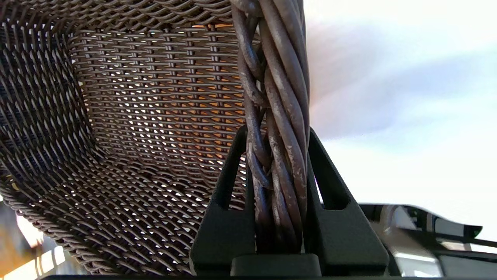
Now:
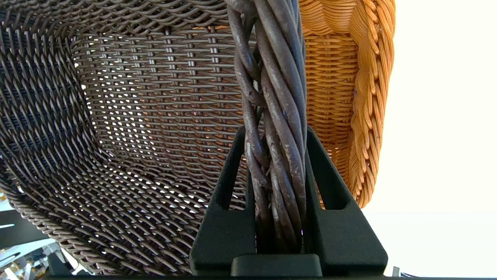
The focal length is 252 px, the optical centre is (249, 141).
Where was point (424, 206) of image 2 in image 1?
[395, 143]
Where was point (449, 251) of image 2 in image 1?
[429, 178]
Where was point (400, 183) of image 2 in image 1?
[369, 130]
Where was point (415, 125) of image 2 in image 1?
[361, 79]
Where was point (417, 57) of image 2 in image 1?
[342, 28]
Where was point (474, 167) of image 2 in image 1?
[414, 97]
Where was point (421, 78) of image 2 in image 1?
[351, 42]
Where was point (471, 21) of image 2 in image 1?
out of view
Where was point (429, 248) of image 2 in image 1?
[413, 181]
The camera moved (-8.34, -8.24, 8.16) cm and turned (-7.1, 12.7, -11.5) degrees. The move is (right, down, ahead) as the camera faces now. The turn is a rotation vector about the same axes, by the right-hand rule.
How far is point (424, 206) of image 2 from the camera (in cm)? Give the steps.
In image 1: (395, 143)
Lens distortion: small
Corrected for the turn = (395, 143) rotated by (7.1, -12.7, 11.5) degrees = (328, 134)
Disparity in x = 328 - 424 = -96 px
Pixels from centre = 328 - 249 = 79 px
Depth = (focal length * move right - pixels from centre * move ahead) / disparity = (252 * (-8.34) - 79 * 8.16) / (-96) = (-2101.68 - 644.64) / (-96) = -2746.32 / (-96) = 28.6 cm
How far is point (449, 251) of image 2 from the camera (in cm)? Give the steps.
In image 1: (429, 178)
Lens distortion: small
Corrected for the turn = (429, 178) rotated by (7.1, -12.7, 11.5) degrees = (347, 170)
Disparity in x = 347 - 449 = -102 px
Pixels from centre = 347 - 249 = 98 px
Depth = (focal length * move right - pixels from centre * move ahead) / disparity = (252 * (-8.34) - 98 * 8.16) / (-102) = (-2101.68 - 799.68) / (-102) = -2901.36 / (-102) = 28.4 cm
